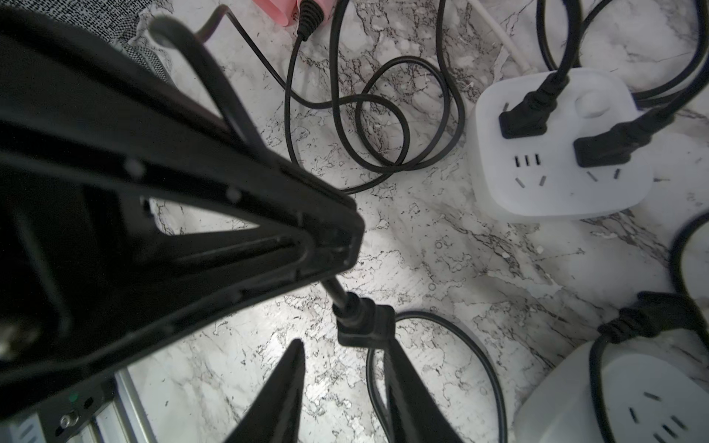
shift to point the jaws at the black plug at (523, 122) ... right: 115 mm, up: 66 mm
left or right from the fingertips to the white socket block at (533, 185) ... right
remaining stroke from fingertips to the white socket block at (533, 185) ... 95 mm
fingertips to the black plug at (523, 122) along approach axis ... 108 mm
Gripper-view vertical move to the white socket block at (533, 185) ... up
